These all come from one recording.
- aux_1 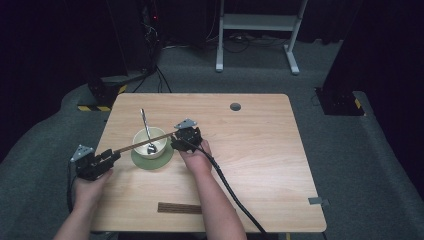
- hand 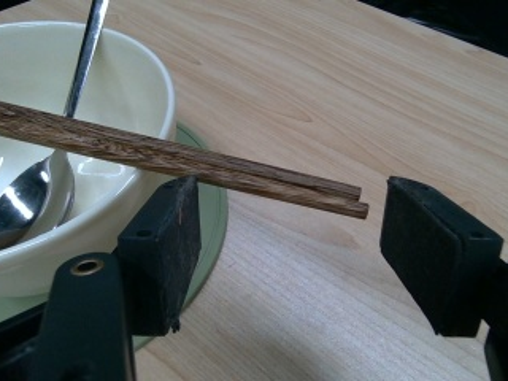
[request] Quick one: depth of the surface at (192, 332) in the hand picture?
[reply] approx. 14.5cm
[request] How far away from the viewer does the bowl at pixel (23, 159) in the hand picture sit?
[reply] approx. 17.5cm
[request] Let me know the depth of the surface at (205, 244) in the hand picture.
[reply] approx. 16.4cm
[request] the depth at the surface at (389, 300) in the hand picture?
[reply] approx. 15.5cm
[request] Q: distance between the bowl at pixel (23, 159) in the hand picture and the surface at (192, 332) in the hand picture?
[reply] approx. 12.1cm
